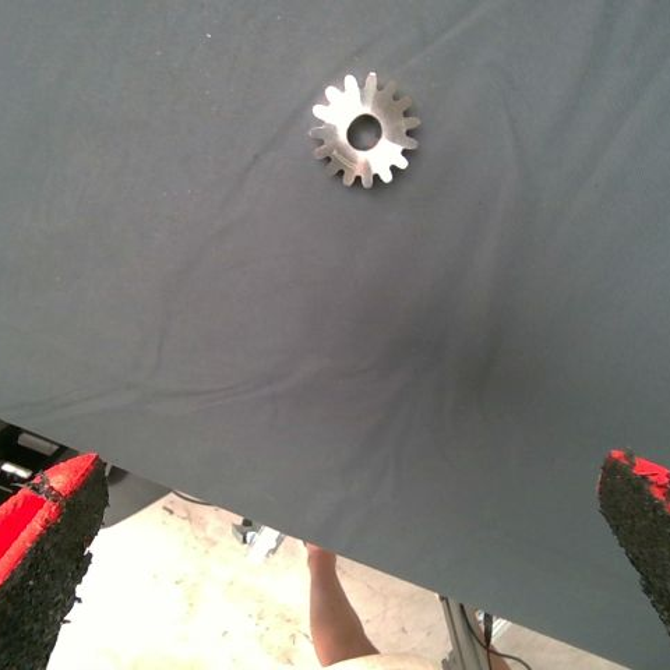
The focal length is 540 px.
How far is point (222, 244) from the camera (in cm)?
30.5
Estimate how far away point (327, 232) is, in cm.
30.2
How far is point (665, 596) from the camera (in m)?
0.082
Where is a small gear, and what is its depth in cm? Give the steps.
Pixel: (348, 105)
Endpoints: (325, 92), (401, 168)
Size in the image = sqrt((401 - 325)**2 + (168 - 92)**2) = 107 px
Actual size ~ 5.4 cm
Depth = focal length * actual size / size in the image = 540 * 5.4 / 107 = 27.3 cm
